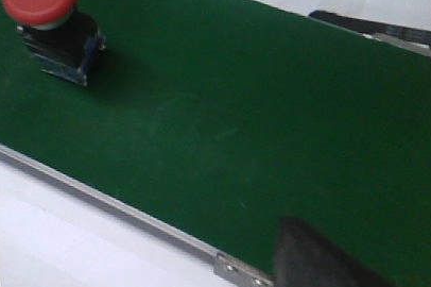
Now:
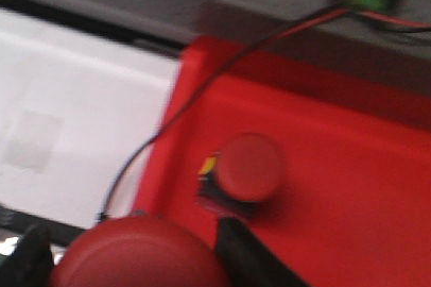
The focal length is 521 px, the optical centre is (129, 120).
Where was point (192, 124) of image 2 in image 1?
out of view
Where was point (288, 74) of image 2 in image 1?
out of view
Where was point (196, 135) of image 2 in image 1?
out of view
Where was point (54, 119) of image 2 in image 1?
out of view
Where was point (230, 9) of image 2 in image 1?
out of view
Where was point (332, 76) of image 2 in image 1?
out of view
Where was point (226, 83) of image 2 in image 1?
out of view
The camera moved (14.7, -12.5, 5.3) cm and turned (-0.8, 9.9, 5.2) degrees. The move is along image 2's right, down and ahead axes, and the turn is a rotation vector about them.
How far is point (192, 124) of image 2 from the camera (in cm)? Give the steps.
Same point in image 1: out of view, so can't triangulate
Estimated depth ≈ 35.9 cm
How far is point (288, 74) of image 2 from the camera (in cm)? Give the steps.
Same point in image 1: out of view, so can't triangulate
Estimated depth ≈ 35.1 cm
